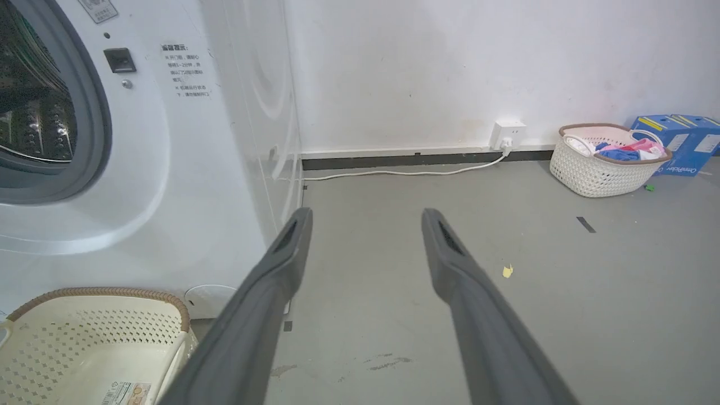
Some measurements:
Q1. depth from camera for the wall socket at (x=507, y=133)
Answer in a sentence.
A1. From the viewpoint of this photo, the wall socket at (x=507, y=133) is 89.5 centimeters away.

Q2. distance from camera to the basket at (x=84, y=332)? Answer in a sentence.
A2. From the viewpoint of this photo, the basket at (x=84, y=332) is 46.5 centimeters away.

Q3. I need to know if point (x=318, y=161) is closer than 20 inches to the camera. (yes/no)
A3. no

